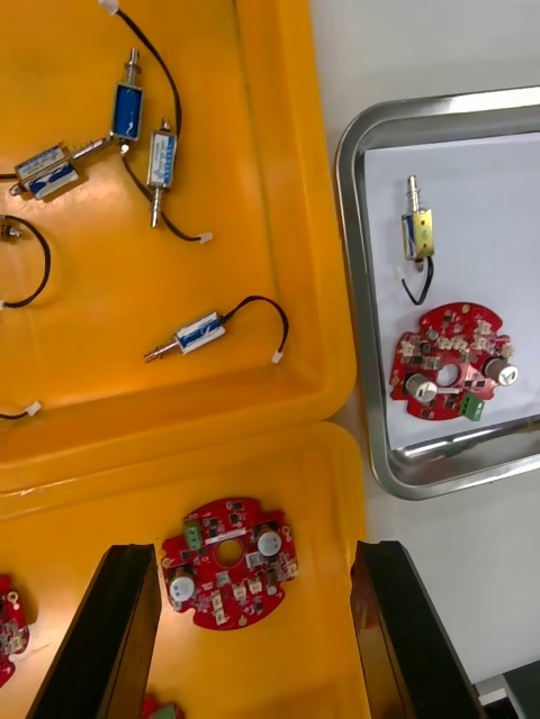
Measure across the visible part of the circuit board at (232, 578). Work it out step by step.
Real size: about 8.9 cm
Edge pixels: (216, 502), (243, 626)
Size in the image = sqrt((243 - 216)^2 + (626 - 502)^2) = 127 px
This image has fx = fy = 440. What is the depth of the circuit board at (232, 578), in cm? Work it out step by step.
Depth = focal length * real size / size in the image = 440 * 8.9 / 127 = 30.8 cm
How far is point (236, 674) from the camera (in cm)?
32.9
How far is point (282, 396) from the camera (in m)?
0.242
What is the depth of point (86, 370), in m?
0.273
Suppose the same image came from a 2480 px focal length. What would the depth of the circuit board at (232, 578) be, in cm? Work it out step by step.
Depth = focal length * real size / size in the image = 2480 * 8.9 / 127 = 173.8 cm
